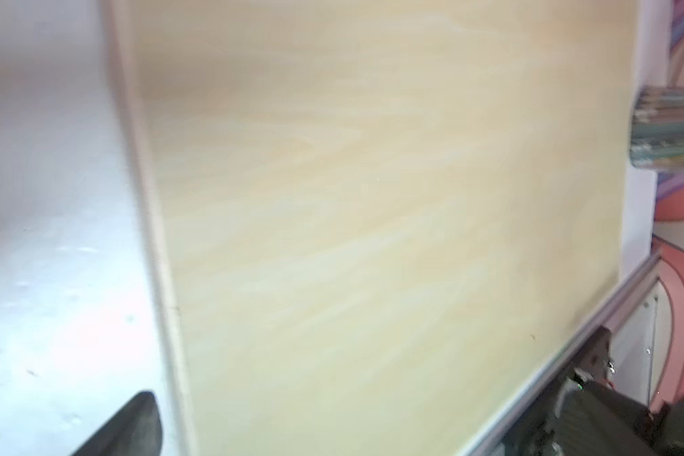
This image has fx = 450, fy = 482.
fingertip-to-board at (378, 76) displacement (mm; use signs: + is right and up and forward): [+8, +26, +143]
